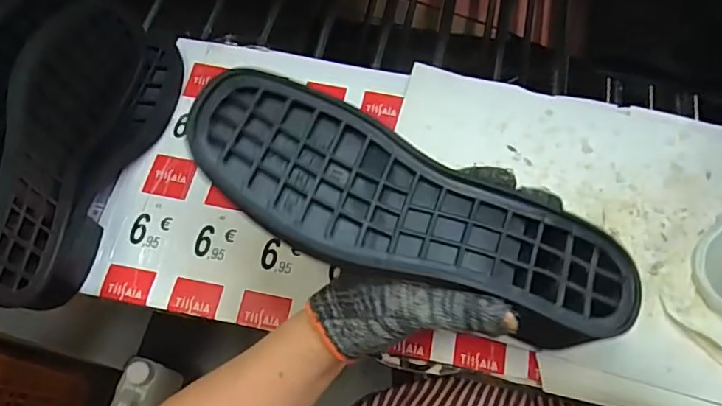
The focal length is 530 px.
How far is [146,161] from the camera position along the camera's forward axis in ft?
1.54

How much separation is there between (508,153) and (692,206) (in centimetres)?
16.5

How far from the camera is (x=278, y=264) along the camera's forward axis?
43.0 cm

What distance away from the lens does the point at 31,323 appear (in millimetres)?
686

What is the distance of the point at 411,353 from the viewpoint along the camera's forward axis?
40.3cm

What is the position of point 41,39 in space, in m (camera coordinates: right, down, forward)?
(-0.236, -0.121, 0.392)

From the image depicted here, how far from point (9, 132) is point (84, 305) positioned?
1.600ft

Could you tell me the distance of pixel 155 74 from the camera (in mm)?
498

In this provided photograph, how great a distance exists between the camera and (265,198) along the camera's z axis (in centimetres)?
31.4

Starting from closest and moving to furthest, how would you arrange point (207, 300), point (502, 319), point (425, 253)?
point (502, 319)
point (425, 253)
point (207, 300)

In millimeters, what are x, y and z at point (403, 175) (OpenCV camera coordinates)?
(27, -18, 335)

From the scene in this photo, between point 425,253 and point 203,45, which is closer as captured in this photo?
point 425,253

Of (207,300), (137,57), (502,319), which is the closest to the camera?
(502,319)

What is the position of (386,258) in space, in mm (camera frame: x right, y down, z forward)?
(15, 32, 307)

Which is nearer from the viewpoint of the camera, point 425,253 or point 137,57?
point 425,253

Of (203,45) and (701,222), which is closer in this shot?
(701,222)

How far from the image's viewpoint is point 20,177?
1.163 feet

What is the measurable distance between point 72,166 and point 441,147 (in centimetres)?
30.4

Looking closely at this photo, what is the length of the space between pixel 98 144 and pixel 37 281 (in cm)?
13.6

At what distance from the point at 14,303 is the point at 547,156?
16.81 inches

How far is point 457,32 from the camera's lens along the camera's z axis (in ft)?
2.89

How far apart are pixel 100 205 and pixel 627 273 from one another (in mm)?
406

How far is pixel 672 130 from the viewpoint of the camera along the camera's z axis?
485 mm
